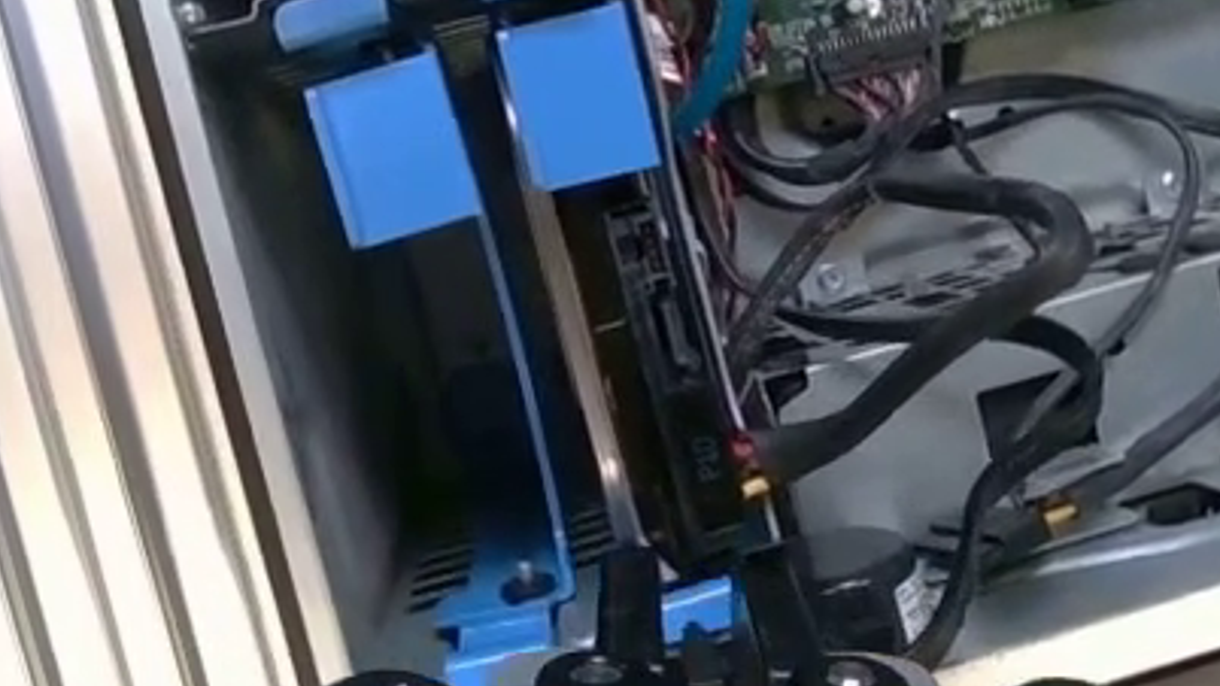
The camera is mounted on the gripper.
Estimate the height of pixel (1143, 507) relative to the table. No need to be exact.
12 centimeters
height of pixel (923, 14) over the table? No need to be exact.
3 centimeters
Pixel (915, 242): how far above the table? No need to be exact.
2 centimeters
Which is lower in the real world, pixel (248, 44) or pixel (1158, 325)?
pixel (1158, 325)
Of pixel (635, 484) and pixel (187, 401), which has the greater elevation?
pixel (635, 484)
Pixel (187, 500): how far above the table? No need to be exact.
0 centimeters
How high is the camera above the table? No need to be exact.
35 centimeters
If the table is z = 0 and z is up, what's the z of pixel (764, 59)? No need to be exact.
4 centimeters
